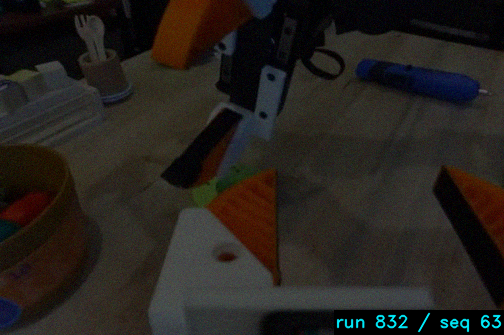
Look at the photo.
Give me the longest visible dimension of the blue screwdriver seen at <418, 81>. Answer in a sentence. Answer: The real-world length of the blue screwdriver seen at <418, 81> comes to approximately 0.227 m.
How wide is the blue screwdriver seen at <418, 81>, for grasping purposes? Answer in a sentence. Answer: A grasp on the blue screwdriver seen at <418, 81> requires a jaw opening of about 0.043 m.
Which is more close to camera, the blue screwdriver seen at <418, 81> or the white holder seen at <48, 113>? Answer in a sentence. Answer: Between the blue screwdriver seen at <418, 81> and the white holder seen at <48, 113>, the one more in the foreground is the white holder.
